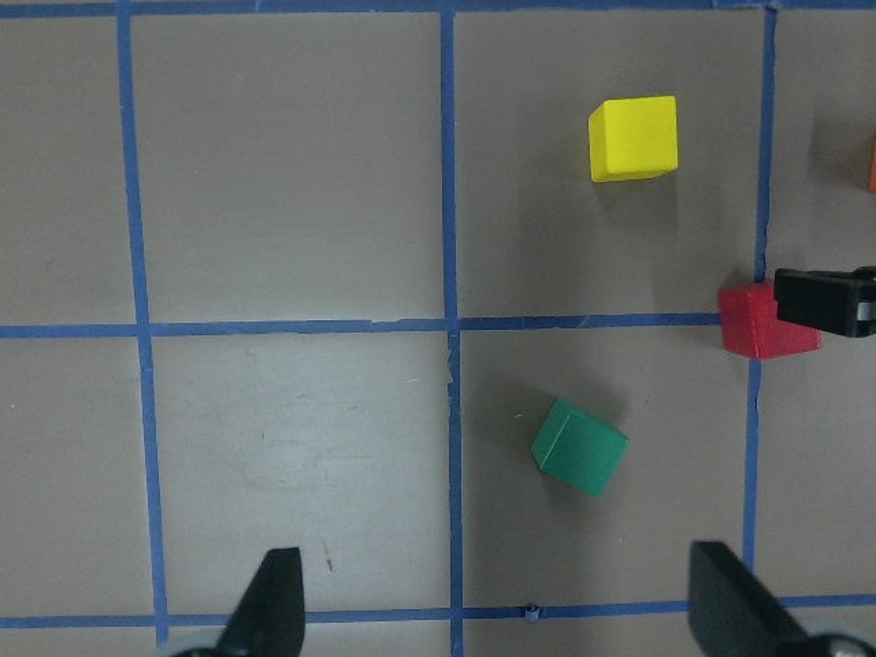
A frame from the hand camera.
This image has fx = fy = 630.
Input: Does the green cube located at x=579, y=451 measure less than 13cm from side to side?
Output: yep
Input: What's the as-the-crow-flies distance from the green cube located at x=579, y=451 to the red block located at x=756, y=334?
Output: approx. 15.0cm
